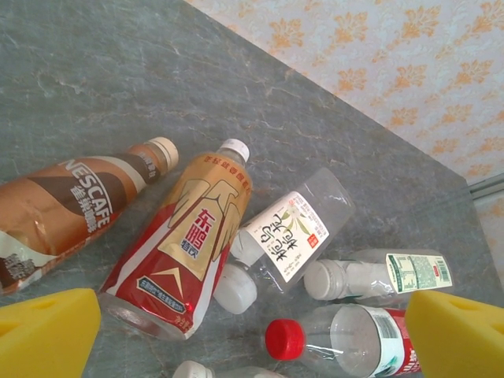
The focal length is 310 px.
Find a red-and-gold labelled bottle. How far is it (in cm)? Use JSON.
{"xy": [185, 236], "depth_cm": 21.5}
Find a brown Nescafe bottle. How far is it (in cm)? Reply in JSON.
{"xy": [63, 209], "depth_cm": 18.4}
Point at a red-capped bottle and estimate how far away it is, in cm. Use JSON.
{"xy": [347, 339], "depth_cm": 27.9}
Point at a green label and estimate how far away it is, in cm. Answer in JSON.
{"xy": [393, 276], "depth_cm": 33.0}
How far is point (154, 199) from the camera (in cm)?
28.3
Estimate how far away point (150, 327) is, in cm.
21.3
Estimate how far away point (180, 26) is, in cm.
39.5
